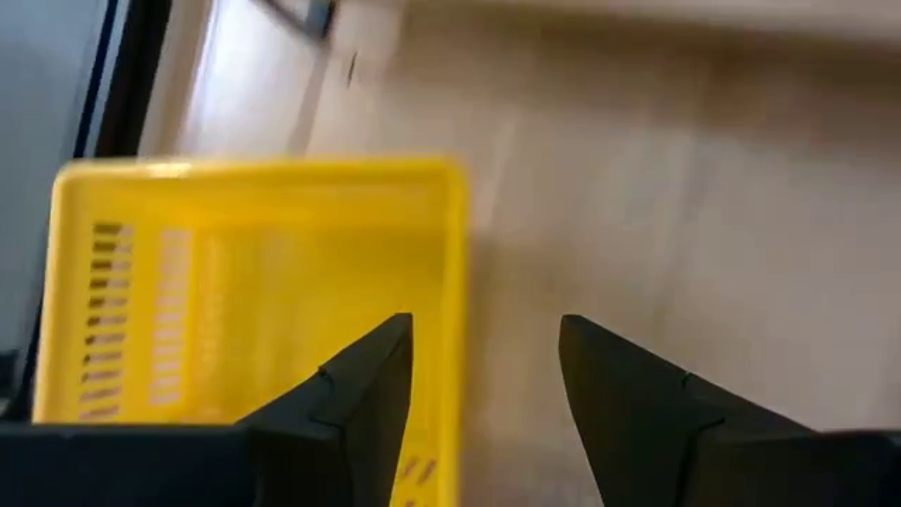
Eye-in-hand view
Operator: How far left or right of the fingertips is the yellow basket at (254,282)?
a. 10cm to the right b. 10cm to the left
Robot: b
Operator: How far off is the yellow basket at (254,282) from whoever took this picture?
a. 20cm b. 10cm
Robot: a
